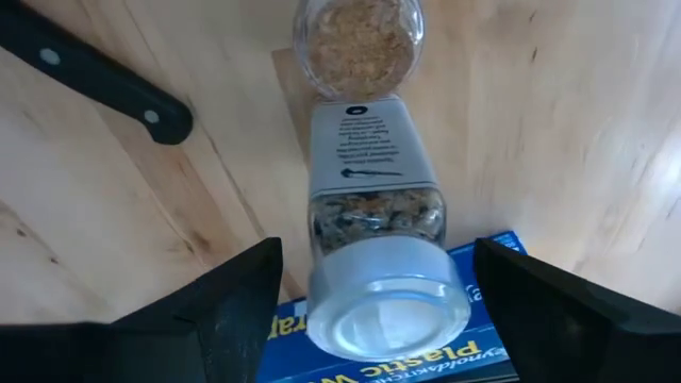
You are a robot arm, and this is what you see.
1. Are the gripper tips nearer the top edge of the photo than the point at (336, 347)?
yes
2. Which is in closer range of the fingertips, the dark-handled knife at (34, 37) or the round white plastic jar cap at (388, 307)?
the round white plastic jar cap
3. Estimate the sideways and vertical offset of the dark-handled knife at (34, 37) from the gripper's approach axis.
127 mm to the left, then 65 mm up
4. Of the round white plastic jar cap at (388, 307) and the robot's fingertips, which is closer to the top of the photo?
the robot's fingertips
